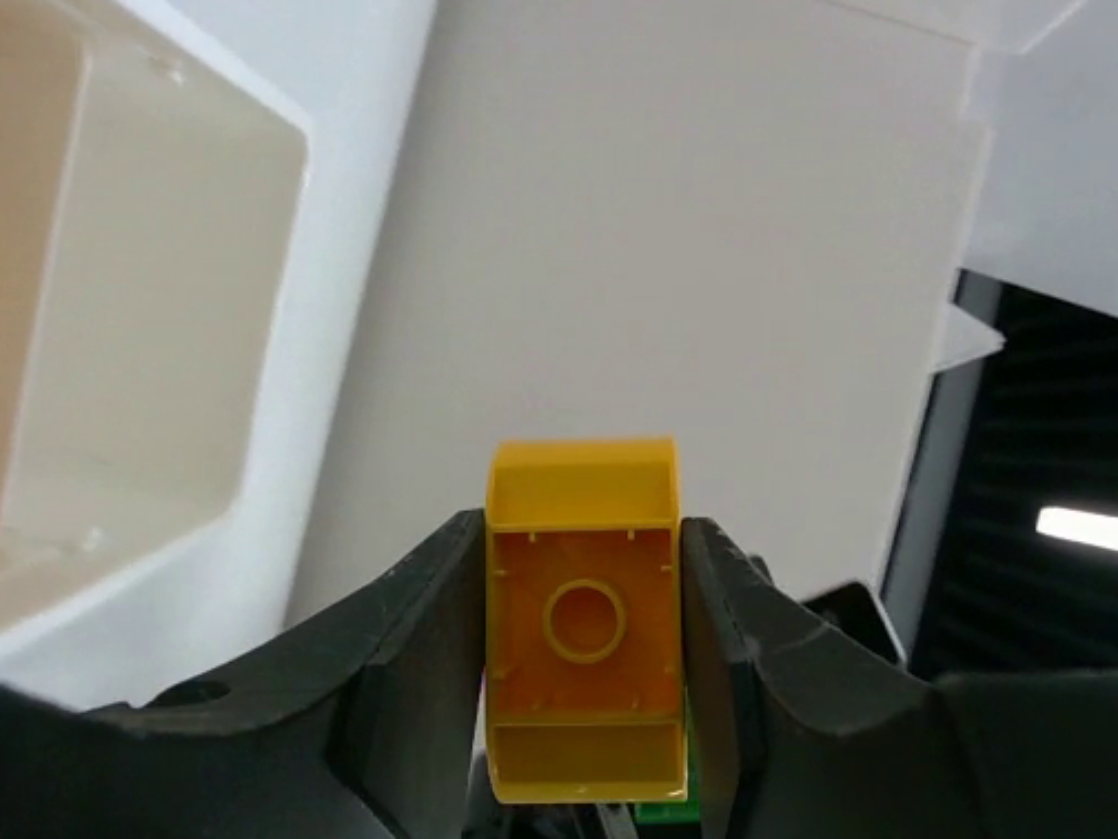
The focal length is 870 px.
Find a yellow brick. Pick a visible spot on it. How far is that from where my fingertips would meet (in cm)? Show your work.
Where the fingertips would meet: pixel (598, 533), depth ≈ 14.9 cm
Yellow brick: pixel (584, 560), depth ≈ 13.6 cm
Forward = object depth − fingertip depth = 13.6 − 14.9 = -1.3 cm
Right of the fingertips ≈ -0.2 cm
Down from the fingertips ≈ 0.3 cm
Straight-line distance = √(forward² + right² + down²) = √((-1.3)² + (-0.2)² + 0.3²) = 1.3 cm
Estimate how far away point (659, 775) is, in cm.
13.6
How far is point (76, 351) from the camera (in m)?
0.28
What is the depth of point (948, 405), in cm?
404.0
